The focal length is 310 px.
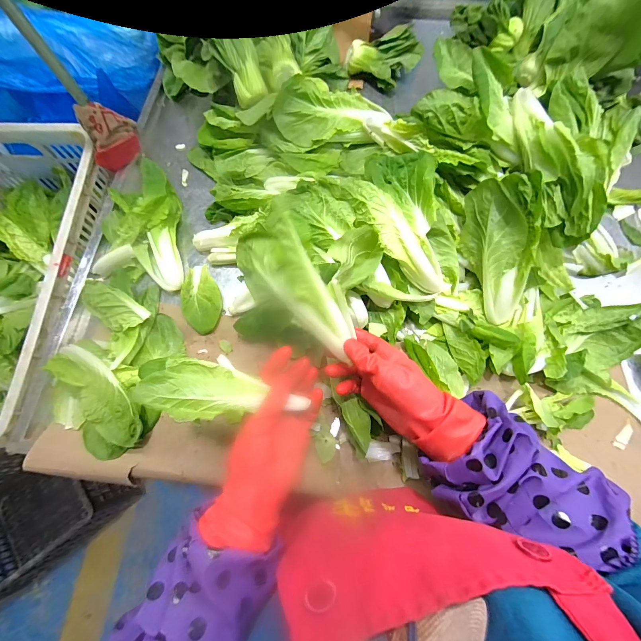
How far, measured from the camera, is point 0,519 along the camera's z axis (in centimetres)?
105.9

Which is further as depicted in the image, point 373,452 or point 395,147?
point 395,147

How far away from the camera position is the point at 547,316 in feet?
1.509

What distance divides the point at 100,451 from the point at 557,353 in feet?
2.166

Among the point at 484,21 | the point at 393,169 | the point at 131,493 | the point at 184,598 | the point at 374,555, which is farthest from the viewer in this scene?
the point at 131,493

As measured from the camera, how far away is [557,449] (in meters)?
0.420

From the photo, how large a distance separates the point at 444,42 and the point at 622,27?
0.759ft

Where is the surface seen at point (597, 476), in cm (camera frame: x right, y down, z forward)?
(24.7, 13.9, 27.4)

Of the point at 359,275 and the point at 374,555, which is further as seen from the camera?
the point at 359,275

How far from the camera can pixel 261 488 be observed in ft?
0.946

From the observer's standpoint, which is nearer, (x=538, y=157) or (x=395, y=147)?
(x=538, y=157)

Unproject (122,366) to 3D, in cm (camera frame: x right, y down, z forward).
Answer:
(-28.8, 6.6, 44.7)

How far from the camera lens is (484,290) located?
462 mm

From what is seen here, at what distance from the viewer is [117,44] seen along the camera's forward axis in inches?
25.85

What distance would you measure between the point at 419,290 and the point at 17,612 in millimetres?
1598

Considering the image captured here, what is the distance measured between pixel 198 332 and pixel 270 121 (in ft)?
1.228

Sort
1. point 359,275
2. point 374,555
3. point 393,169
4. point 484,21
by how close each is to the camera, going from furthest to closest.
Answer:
point 484,21
point 393,169
point 359,275
point 374,555

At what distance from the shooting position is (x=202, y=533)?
0.256m

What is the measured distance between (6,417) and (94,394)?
0.491 feet

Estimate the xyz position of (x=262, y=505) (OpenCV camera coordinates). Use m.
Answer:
(-0.054, 0.171, 0.284)

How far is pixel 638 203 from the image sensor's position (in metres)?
0.531

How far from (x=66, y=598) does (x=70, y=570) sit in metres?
0.095

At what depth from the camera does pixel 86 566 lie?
1.070 m
